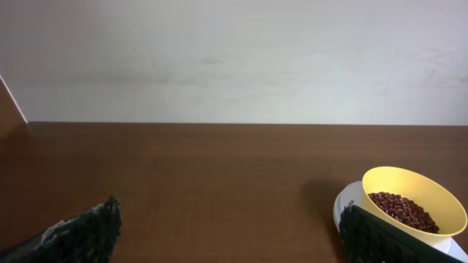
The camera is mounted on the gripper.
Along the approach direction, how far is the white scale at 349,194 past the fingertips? Still 230 mm.
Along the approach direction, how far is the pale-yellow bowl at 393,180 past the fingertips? Still 230 mm.
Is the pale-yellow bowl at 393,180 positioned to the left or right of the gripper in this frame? Pretty sure it's right.
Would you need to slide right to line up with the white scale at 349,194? Yes
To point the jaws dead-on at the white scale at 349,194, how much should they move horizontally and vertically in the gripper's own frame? Aligning the claw with the white scale at 349,194 in gripper coordinates takes 188 mm to the right and 189 mm down.
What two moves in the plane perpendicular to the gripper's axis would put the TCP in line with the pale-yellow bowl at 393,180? It's 252 mm to the right and 160 mm down in the gripper's frame.
